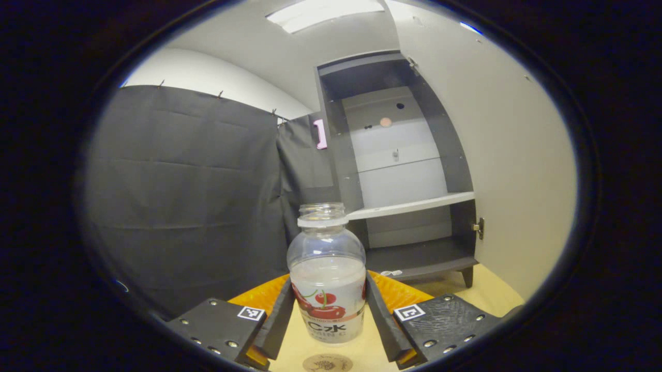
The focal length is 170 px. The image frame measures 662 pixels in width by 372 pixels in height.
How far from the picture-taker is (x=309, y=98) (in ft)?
8.426

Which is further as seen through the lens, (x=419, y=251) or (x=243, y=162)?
(x=243, y=162)

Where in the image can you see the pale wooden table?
(492, 294)

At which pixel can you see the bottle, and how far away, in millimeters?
(326, 274), 97 millimeters

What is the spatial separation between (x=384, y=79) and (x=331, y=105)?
1.118 ft

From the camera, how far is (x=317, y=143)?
129.2cm

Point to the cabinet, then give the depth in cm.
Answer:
(398, 170), 64.7 cm

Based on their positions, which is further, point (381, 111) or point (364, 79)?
point (381, 111)

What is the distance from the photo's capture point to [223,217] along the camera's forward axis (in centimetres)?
82.4

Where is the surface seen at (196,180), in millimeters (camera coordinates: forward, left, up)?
(729, 765, 52)

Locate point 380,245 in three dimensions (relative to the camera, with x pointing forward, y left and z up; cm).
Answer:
(65.8, -22.1, -28.3)

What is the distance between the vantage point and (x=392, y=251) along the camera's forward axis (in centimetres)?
57.4

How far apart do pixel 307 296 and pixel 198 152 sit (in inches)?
42.40

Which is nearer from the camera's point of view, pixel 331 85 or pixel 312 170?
pixel 331 85

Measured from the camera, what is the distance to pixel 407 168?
633mm

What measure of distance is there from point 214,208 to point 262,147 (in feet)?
2.191

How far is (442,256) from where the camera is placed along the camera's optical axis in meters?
0.394

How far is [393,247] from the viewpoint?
0.610m

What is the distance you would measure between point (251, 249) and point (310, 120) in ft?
4.128

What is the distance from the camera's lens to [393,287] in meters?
0.096
